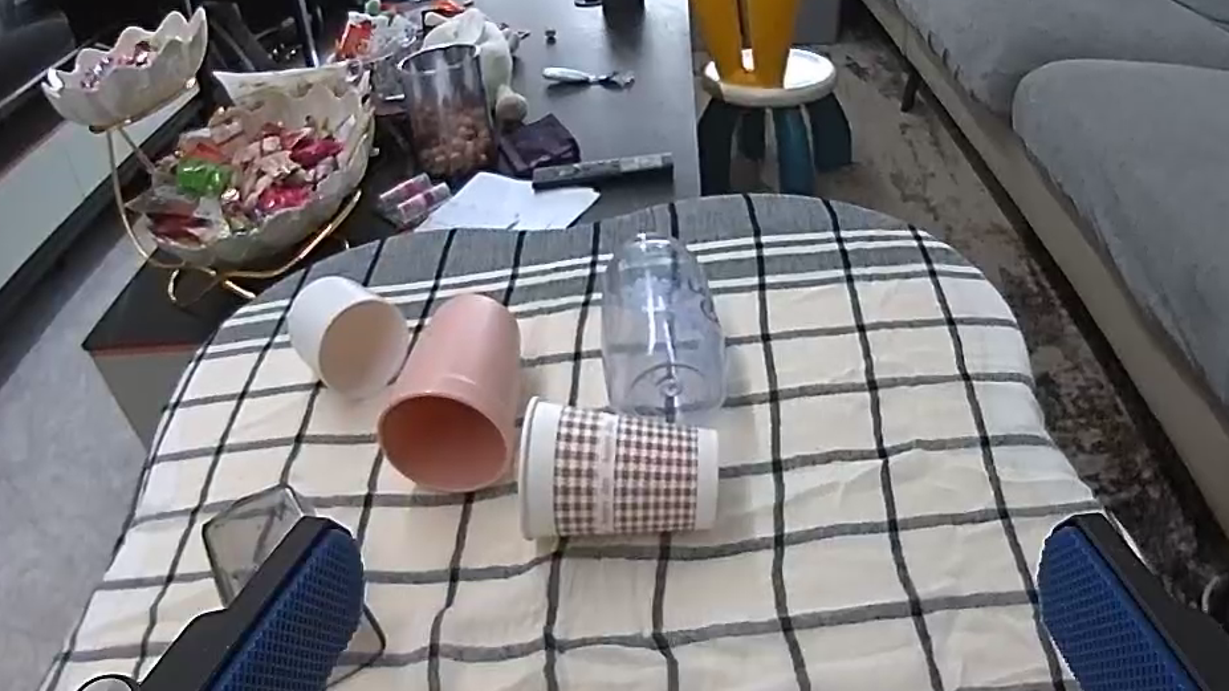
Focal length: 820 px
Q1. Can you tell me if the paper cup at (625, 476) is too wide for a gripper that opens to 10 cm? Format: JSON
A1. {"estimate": false}

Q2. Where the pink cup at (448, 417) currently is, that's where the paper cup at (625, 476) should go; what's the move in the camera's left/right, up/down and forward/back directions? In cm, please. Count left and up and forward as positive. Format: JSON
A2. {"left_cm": 10.4, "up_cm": 1.7, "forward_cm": 6.0}

